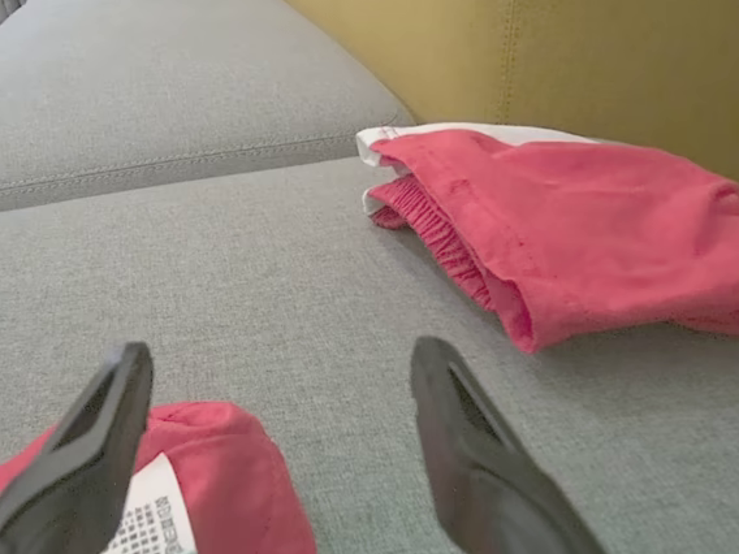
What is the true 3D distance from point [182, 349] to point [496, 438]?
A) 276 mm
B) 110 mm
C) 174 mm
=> C)
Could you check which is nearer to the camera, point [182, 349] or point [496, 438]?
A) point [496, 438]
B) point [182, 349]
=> A)
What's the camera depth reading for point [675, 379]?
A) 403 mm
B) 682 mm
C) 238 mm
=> C)
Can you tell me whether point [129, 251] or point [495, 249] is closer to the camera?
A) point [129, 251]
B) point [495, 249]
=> B)
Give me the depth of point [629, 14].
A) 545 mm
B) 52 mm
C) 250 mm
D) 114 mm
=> A)
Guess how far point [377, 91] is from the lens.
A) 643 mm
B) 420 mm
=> A)
